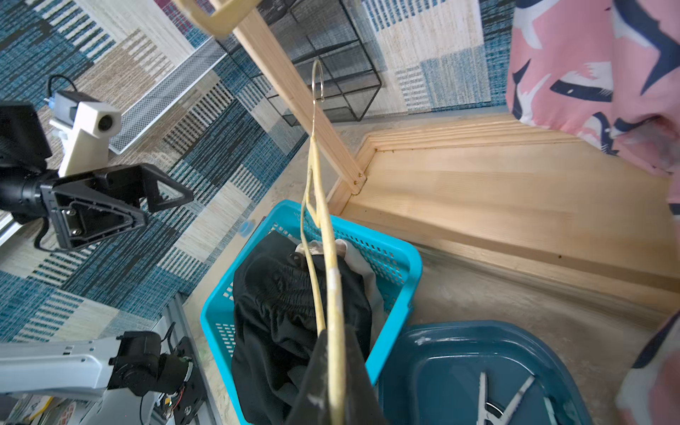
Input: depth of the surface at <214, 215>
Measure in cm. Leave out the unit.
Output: 81.3
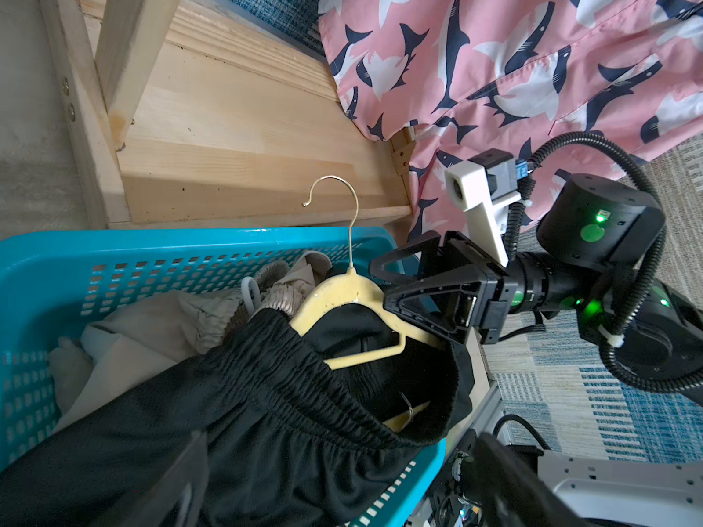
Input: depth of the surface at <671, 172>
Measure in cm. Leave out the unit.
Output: 47.1
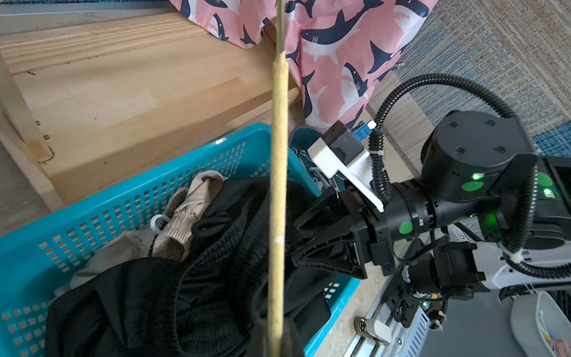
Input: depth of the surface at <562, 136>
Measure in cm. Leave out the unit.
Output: 47.0
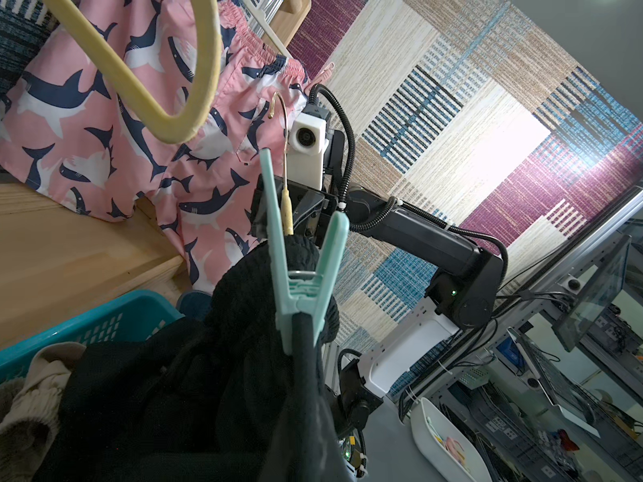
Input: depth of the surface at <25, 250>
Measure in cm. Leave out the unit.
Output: 35.4
